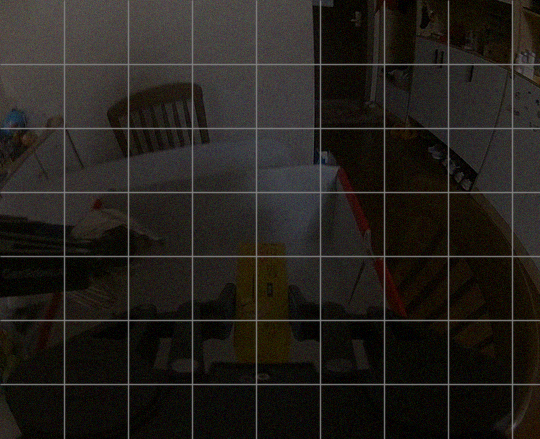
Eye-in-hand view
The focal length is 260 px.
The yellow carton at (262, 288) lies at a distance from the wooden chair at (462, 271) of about 1368 millimetres.
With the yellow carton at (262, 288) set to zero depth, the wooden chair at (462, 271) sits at 920 millimetres.
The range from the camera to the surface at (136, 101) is 962 millimetres.
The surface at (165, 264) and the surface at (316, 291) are 191 millimetres apart.
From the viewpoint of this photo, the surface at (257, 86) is 1108 millimetres away.
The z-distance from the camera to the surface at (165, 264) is 317 millimetres.
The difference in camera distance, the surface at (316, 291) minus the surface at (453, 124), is -1237 millimetres.
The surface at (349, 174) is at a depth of 1750 millimetres.
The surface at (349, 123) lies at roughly 2355 millimetres from the camera.
